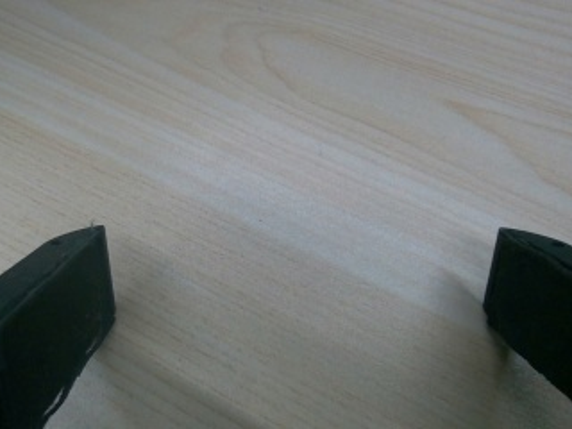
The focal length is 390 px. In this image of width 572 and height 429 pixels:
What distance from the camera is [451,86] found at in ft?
0.438

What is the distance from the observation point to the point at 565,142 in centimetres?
12.5

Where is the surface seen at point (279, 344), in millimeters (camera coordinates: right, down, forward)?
(-2, 31, 93)

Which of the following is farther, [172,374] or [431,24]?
[431,24]

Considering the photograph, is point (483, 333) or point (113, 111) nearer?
point (483, 333)

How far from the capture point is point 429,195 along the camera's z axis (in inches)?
4.48

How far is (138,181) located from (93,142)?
0.071ft

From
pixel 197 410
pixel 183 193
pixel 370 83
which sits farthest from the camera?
pixel 370 83

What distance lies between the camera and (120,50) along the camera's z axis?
13.5 centimetres

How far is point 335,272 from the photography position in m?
0.102

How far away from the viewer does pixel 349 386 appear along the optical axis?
0.296ft

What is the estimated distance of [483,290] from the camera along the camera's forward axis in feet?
0.334

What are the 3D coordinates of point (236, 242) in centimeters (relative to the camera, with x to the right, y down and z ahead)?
(-1.3, 0.7, 10.5)

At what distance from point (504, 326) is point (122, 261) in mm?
92

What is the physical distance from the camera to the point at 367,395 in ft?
0.293

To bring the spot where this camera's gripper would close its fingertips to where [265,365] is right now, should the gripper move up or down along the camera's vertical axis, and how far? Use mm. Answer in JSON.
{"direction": "down", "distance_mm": 29}

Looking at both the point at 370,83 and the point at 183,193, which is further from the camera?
the point at 370,83

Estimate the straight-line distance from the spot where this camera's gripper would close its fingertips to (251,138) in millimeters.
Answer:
34

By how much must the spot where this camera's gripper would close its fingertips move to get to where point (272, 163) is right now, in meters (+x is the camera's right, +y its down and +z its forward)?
(-0.006, -0.022, 0.004)

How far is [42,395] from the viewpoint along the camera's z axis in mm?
59

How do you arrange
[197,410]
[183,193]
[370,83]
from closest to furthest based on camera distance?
1. [197,410]
2. [183,193]
3. [370,83]

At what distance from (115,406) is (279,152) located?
0.260 ft

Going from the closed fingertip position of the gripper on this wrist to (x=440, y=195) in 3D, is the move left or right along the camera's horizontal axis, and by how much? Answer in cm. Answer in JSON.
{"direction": "right", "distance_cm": 4.2}

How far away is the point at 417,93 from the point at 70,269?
0.379ft

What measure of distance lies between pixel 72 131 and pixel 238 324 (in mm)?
81

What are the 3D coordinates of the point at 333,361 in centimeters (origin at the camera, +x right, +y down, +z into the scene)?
(1.1, 3.5, 9.2)

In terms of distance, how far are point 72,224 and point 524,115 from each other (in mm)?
143
